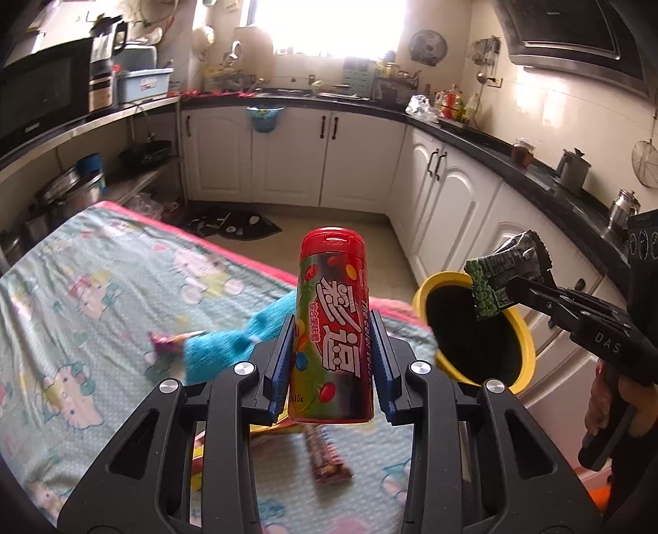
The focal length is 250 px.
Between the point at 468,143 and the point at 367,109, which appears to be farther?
the point at 367,109

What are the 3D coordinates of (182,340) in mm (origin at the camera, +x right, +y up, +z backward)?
(-148, -80, -218)

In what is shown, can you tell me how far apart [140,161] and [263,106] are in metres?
0.69

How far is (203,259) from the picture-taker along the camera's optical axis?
1.109 ft

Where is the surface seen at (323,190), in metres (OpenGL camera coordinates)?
(-0.033, 0.413, -1.442)

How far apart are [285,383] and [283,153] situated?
1.37 m

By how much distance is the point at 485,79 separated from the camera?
3.621ft

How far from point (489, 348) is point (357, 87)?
68.09 inches

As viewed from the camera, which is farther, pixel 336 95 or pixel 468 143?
pixel 336 95

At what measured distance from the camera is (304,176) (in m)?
1.38

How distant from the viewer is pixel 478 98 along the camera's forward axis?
1133mm

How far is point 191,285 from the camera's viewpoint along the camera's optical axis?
0.974ft

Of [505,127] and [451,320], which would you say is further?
[505,127]

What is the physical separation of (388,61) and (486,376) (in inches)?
75.26

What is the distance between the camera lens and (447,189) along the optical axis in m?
0.85

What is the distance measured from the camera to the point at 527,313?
44.1cm

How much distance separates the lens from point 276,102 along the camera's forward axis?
1.09 meters
